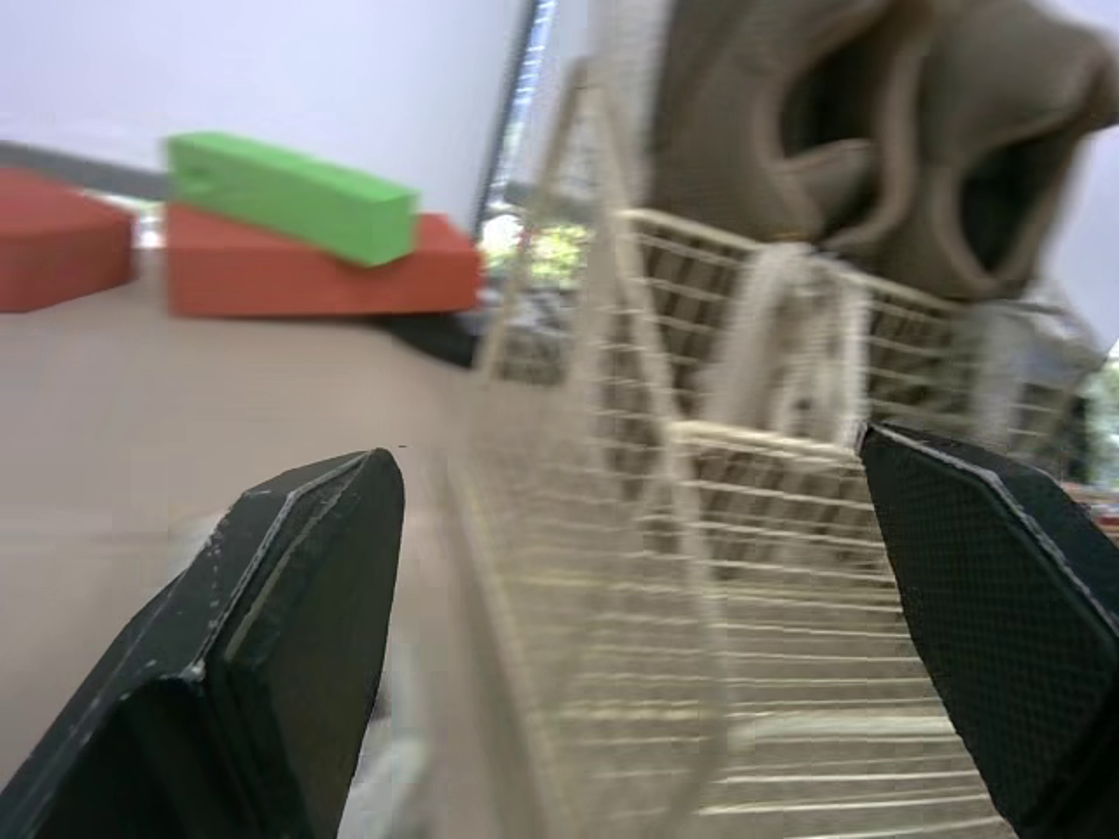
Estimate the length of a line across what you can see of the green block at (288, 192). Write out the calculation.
Physical size ≈ 17.9 cm
Edge pixels: (168, 151), (413, 236)
Apparent size = √((413 - 168)² + (236 - 151)²) = 259 px
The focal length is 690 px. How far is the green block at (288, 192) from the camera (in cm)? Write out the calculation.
Distance from the camera = focal length · physical size / apparent size = 690 · 17.9 / 259 = 47.7 cm
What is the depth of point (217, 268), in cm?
42.7
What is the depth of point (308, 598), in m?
0.063
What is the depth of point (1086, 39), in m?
0.205
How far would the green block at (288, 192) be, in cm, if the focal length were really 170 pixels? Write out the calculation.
Distance from the camera = focal length · physical size / apparent size = 170 · 17.9 / 259 = 11.7 cm
